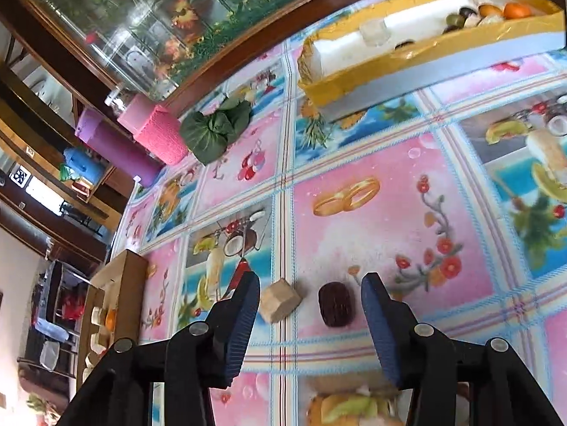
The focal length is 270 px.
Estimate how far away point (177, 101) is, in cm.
120.9
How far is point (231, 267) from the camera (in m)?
0.224
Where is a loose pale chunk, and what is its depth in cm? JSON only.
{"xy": [279, 300], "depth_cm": 15.8}
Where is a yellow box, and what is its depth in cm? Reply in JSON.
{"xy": [433, 48], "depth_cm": 16.9}
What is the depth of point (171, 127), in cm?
40.9
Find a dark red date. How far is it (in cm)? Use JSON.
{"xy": [335, 303], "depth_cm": 14.1}
